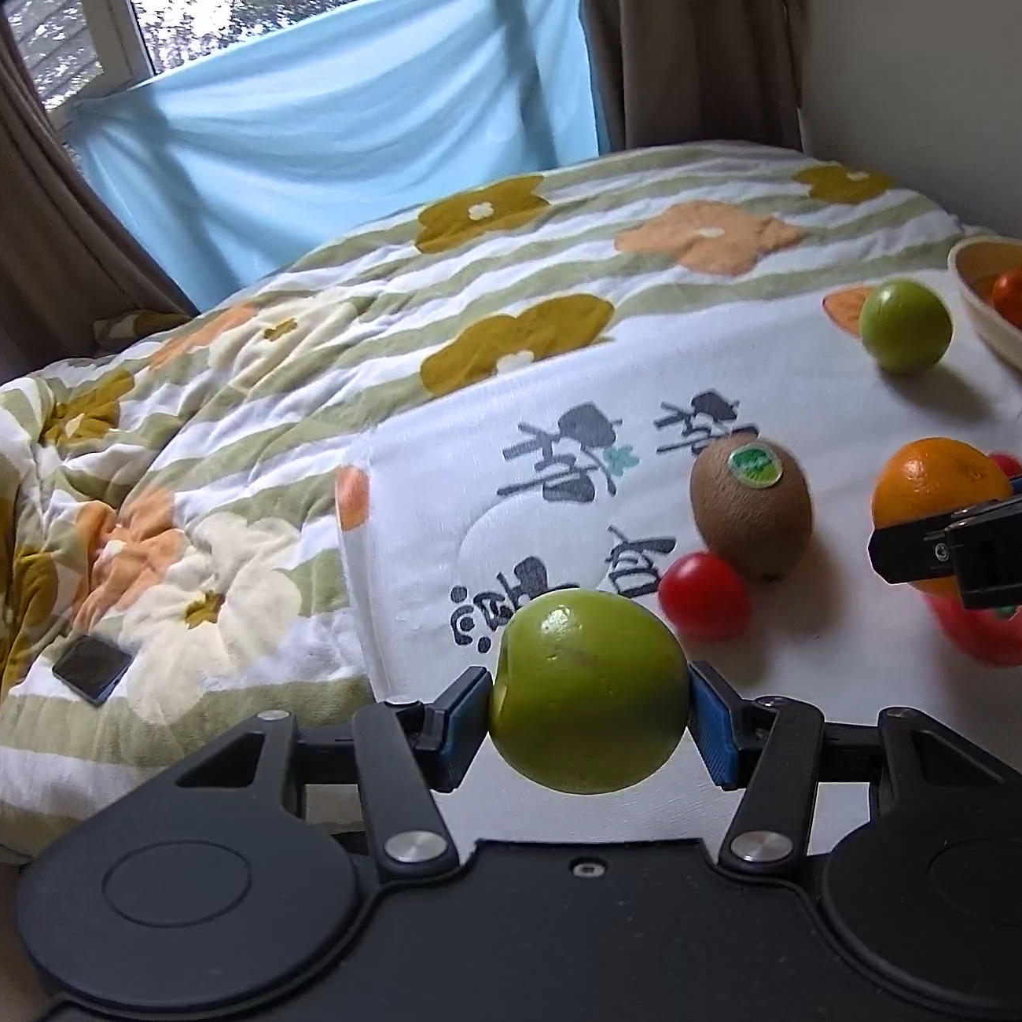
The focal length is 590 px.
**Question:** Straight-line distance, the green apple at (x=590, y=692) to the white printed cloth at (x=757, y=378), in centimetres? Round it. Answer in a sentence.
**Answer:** The actual distance between the green apple at (x=590, y=692) and the white printed cloth at (x=757, y=378) is close to 24 cm.

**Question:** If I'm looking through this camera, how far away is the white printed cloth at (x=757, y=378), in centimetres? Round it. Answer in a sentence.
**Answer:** Relative to the camera, the white printed cloth at (x=757, y=378) sits at a depth of 31 cm.

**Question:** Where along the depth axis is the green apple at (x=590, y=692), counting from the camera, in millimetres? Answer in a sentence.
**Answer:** The camera sees the green apple at (x=590, y=692) at a depth of 122 mm.

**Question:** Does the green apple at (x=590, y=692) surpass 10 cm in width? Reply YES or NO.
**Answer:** NO

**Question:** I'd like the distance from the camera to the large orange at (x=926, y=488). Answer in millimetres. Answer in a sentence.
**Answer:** Along the camera's viewing axis, the large orange at (x=926, y=488) is 165 mm out.

